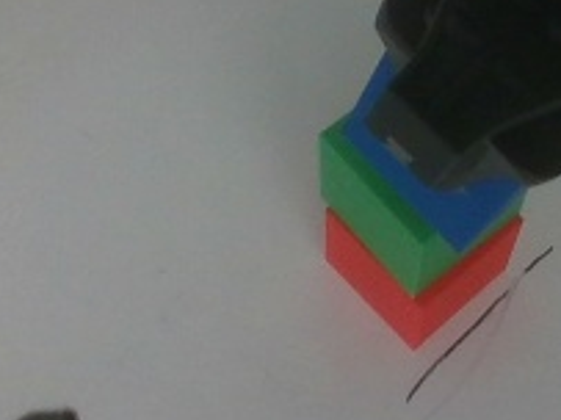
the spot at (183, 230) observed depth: 507 mm.
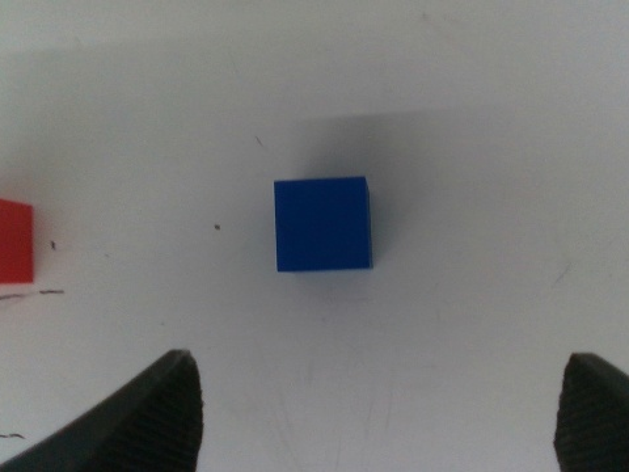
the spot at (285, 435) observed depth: 359 mm.
